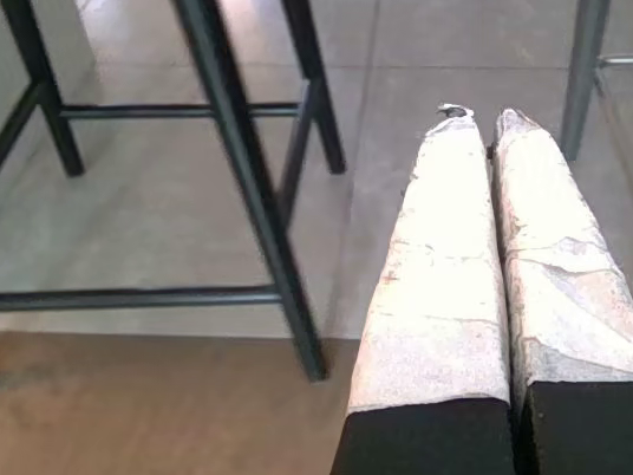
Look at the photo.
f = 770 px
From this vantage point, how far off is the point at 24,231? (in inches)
44.9 inches.
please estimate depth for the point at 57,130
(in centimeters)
It's 113.7 centimeters away.
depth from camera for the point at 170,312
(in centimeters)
The depth is 101.2 centimeters.
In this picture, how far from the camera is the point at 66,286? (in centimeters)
About 105.6 centimeters from the camera.
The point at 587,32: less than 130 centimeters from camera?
yes
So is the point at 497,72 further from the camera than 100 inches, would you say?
no
